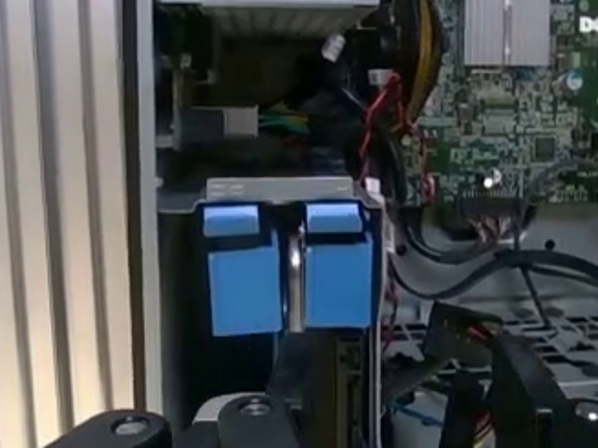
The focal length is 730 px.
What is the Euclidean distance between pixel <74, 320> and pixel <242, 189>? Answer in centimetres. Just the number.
20.7
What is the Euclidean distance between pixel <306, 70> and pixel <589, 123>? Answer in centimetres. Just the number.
15.1
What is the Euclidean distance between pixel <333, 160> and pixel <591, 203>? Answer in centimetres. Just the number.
16.7
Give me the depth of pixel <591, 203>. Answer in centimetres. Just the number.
38.4
